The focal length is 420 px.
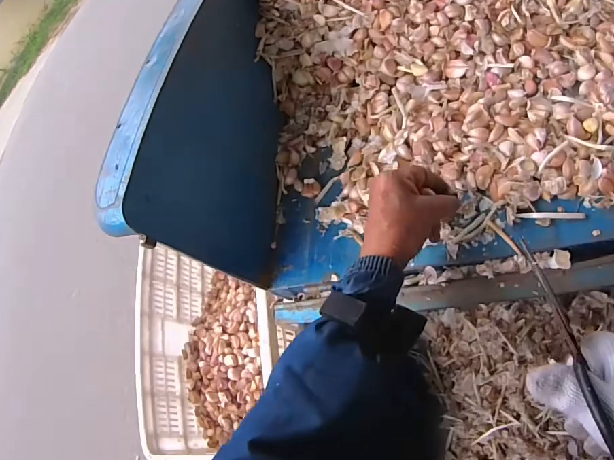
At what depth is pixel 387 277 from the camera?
13.75 inches

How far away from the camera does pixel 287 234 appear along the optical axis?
1.991ft

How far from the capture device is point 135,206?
1.408 ft

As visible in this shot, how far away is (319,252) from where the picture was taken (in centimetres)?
55.6

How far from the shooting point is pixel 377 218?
0.374m

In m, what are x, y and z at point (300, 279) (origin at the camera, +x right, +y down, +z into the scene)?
(-0.009, 0.066, 0.559)

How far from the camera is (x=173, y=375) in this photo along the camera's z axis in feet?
2.926

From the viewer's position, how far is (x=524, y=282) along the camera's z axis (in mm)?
396

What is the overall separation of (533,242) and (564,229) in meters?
0.037

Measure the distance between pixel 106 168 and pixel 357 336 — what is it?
1.235ft

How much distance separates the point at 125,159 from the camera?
45.0cm

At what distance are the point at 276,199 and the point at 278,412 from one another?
389 millimetres

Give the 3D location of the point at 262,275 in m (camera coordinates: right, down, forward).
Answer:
(-0.065, 0.064, 0.596)

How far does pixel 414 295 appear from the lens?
0.467 m

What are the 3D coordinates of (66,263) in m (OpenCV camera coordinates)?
(-1.327, 0.145, 2.000)
